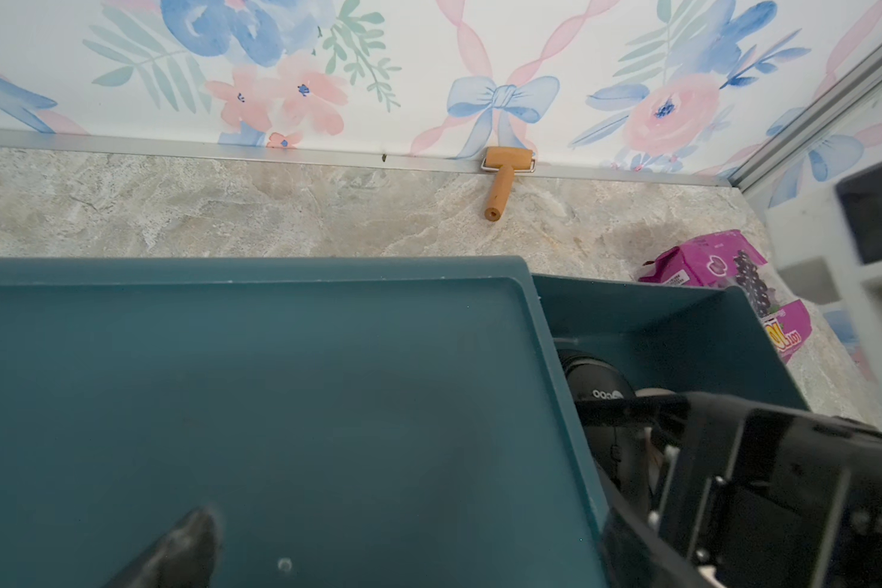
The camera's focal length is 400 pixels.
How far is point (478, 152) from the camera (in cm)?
55.8
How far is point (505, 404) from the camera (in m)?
0.14
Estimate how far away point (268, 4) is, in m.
0.37
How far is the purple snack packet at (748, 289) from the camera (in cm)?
45.4
